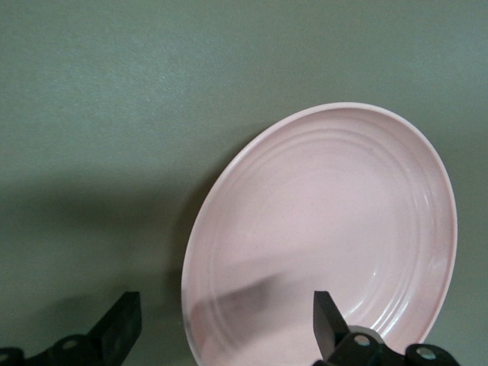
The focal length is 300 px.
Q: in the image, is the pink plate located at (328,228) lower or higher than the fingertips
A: The pink plate located at (328,228) is higher in the image.
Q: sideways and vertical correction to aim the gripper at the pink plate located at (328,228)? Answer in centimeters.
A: That's 6.5cm to the right and 3.1cm up.
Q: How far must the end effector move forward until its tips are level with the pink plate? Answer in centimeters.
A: 3.6cm forward.
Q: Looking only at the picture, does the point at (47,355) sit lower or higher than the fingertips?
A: In the picture, the point at (47,355) appears lower than the fingertips.
